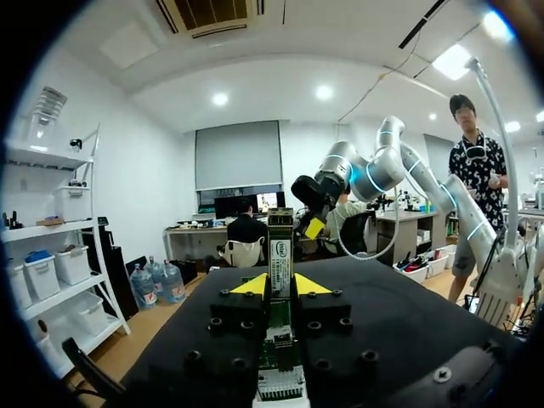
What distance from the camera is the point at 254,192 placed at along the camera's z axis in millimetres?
3169

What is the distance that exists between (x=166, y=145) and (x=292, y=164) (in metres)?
2.280

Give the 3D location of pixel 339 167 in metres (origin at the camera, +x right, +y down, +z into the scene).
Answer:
(0.164, -0.110, 0.468)

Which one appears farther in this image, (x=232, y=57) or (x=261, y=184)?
(x=261, y=184)

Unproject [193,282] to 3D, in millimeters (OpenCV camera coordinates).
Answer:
(-1223, 1052, 2146)

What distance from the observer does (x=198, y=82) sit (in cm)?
157.5

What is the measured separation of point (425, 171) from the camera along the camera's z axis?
566mm

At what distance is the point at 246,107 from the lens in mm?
2453

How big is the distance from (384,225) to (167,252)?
10.346ft

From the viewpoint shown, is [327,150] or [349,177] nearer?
[349,177]

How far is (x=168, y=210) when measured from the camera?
256.5 centimetres

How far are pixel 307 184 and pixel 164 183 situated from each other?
112.84 inches

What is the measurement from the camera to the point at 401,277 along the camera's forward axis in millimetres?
445

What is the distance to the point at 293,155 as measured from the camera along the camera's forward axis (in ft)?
10.158

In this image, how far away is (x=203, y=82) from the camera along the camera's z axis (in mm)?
1617

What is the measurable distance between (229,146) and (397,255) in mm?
3177

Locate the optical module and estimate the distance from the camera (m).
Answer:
[280, 250], 0.111 m

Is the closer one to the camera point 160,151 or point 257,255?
point 257,255
